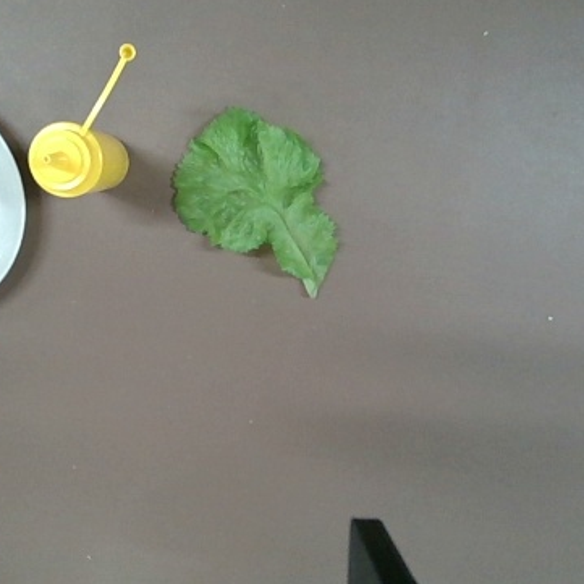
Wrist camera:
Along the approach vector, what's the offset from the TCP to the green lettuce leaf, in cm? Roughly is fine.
37
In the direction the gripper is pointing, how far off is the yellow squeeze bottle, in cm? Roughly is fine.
24
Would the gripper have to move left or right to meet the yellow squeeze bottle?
left
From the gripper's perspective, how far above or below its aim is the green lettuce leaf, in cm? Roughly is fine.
up: 12
